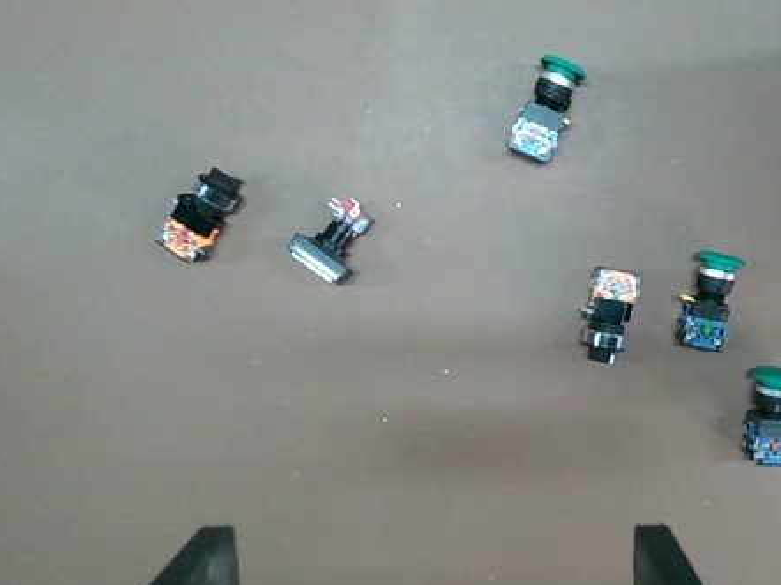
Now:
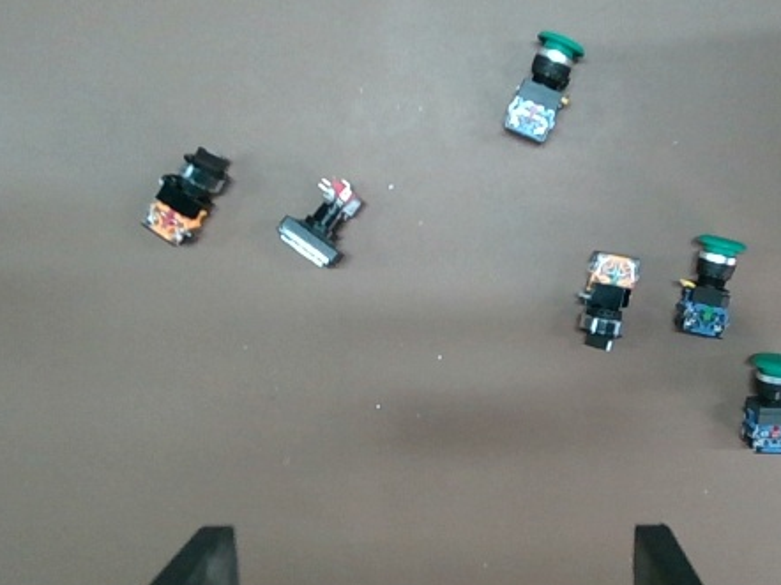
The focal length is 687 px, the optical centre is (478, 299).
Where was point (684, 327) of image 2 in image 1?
[685, 341]
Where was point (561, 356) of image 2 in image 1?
[564, 369]
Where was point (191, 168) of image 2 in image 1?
[205, 188]
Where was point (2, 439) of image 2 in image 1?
[16, 453]
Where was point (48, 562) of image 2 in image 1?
[59, 576]
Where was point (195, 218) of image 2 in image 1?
[208, 236]
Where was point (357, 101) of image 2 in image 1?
[366, 123]
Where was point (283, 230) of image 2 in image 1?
[294, 248]
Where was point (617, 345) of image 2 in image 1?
[619, 359]
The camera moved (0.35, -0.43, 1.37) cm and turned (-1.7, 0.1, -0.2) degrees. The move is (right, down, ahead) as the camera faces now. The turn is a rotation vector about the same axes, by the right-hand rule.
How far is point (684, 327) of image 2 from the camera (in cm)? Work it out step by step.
In image 1: (685, 341)
Lens distortion: small
Without the rotation = (685, 341) rotated by (1.7, -0.1, 0.2) degrees = (683, 321)
Disparity in y = 321 - 327 = -6 px, too small to triangulate
Depth: about 54.8 cm
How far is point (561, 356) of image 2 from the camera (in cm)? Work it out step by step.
In image 1: (564, 369)
Lens distortion: small
Without the rotation = (564, 369) rotated by (1.7, -0.1, 0.2) degrees = (562, 349)
Disparity in y = 349 - 356 = -7 px, too small to triangulate
Depth: about 56.9 cm
